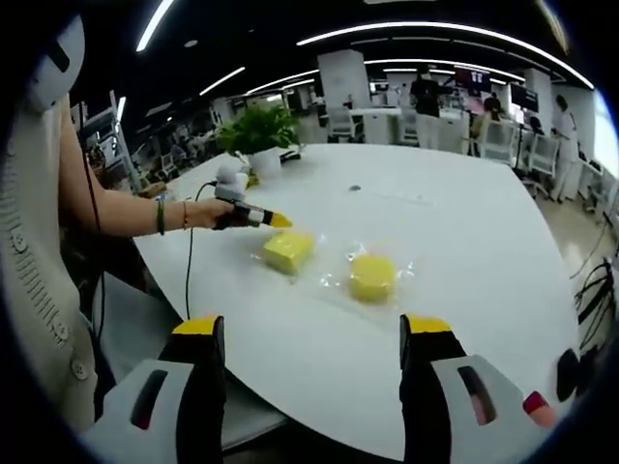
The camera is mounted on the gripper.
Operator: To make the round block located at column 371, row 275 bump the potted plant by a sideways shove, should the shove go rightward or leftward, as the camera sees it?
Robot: leftward
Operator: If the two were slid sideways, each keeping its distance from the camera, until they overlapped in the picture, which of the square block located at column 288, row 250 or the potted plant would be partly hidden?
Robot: the potted plant
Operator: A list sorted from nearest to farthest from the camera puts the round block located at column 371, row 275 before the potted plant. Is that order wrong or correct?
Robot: correct
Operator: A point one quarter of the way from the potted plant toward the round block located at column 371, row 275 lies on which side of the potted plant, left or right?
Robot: right
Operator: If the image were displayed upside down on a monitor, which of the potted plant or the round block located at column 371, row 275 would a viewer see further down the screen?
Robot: the potted plant
